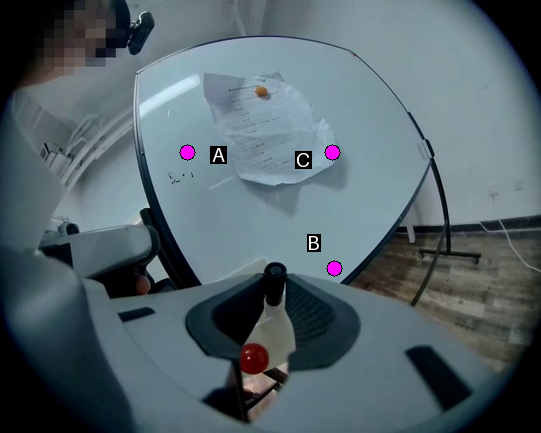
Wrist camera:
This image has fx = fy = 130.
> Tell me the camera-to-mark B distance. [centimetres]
Close to 23.1 cm.
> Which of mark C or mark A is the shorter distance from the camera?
Mark A, it seems.
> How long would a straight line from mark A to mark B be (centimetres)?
Straight line: 35.9 cm.
